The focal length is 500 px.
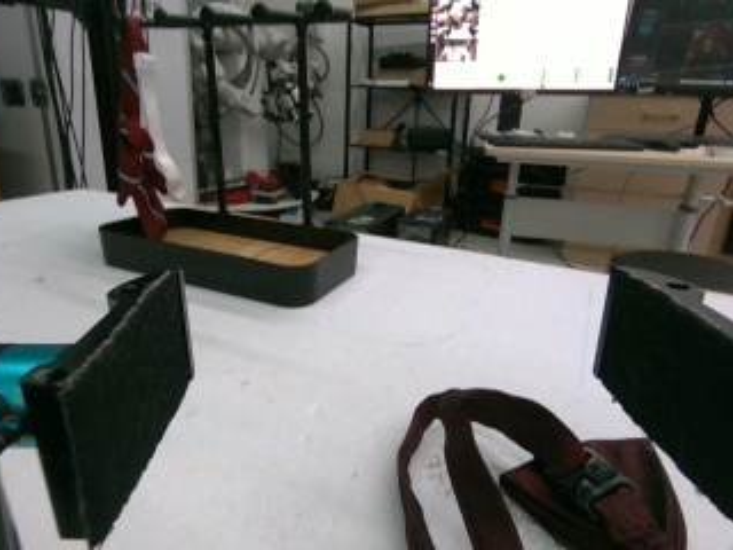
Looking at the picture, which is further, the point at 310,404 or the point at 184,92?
the point at 184,92

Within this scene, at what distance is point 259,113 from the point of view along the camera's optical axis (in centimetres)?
299.8

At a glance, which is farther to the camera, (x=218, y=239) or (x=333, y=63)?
(x=333, y=63)

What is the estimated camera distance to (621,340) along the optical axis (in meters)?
0.096

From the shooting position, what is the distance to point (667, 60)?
1602 millimetres

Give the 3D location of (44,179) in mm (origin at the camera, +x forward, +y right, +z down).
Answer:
(2082, -1399, -414)

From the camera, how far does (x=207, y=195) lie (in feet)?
9.620

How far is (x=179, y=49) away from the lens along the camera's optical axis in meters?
2.431

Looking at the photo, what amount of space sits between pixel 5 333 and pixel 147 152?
166 mm

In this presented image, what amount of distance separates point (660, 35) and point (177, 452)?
6.230ft

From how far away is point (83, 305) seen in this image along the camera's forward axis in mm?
318

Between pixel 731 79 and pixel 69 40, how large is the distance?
6.967 feet

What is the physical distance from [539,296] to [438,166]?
2.998 meters

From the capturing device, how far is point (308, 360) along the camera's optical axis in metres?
0.267

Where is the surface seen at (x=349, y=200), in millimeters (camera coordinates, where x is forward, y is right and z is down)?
(2753, -98, -411)

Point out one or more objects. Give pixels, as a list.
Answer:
- wooden floor (234, 246)

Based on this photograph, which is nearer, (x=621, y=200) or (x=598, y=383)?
(x=598, y=383)

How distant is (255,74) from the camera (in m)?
2.929
